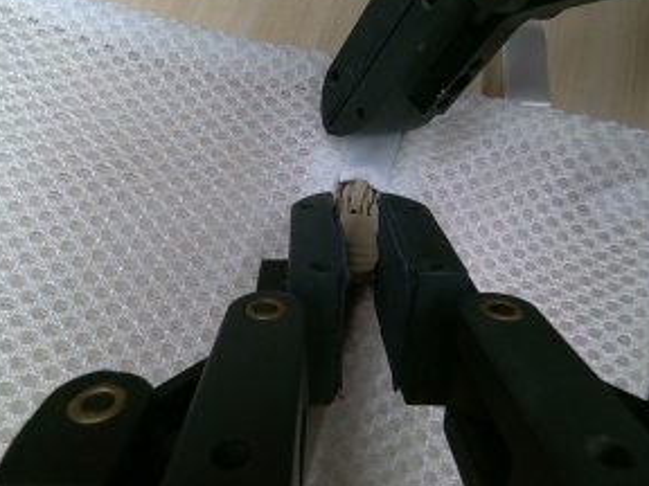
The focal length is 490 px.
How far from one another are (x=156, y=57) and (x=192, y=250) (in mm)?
56

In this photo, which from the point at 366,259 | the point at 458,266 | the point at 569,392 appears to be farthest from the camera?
the point at 366,259

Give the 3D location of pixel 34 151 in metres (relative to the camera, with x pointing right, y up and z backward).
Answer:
(-0.071, 0.022, -0.118)

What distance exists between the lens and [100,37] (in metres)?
0.13

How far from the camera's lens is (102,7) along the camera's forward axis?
13.2 cm

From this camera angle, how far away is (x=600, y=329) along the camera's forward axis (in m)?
0.12

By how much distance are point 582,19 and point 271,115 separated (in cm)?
10.2

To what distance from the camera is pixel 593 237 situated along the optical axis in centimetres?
12.5

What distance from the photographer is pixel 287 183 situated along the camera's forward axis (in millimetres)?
123

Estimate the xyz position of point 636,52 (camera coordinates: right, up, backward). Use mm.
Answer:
(95, 58, -147)

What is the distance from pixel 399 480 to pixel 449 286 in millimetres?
54

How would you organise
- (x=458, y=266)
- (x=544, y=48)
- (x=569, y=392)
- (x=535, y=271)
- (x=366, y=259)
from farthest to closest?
(x=544, y=48)
(x=535, y=271)
(x=366, y=259)
(x=458, y=266)
(x=569, y=392)

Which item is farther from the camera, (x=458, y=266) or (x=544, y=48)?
(x=544, y=48)

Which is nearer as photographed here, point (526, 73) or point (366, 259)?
point (366, 259)

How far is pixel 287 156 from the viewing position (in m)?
0.12

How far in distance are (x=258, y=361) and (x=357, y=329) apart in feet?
0.14

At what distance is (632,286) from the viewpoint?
124 mm

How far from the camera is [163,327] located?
109mm

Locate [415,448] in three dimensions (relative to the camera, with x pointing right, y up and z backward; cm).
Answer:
(2.0, -4.5, -10.7)

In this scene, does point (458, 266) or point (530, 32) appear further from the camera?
point (530, 32)

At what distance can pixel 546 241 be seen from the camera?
0.402ft

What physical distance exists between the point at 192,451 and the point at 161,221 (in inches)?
3.02

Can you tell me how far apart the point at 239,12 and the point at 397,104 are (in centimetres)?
6.3
